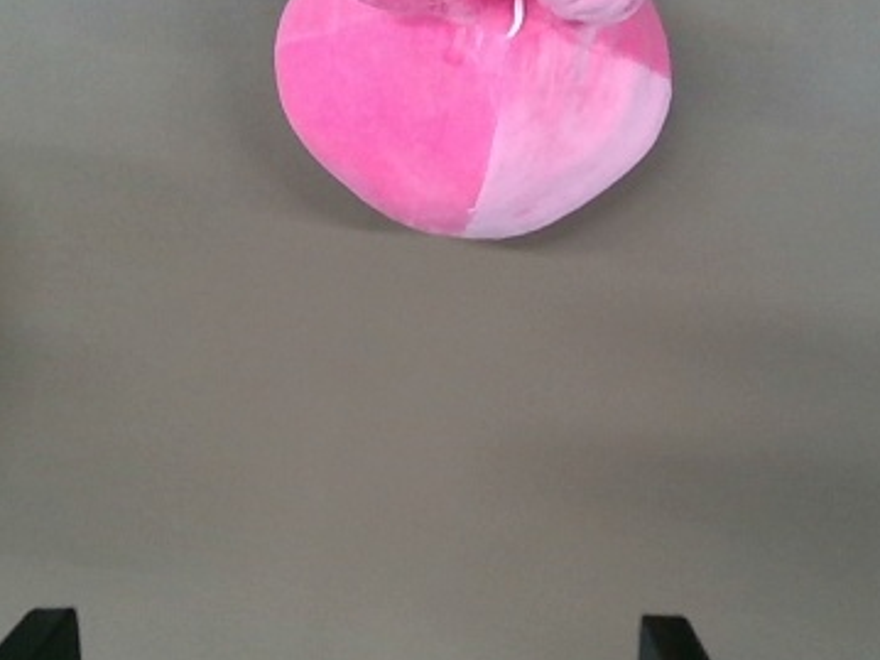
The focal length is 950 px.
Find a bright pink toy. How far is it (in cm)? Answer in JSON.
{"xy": [471, 67], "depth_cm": 37.5}
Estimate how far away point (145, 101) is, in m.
0.526
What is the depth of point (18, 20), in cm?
51.8
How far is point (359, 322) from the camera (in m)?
0.551
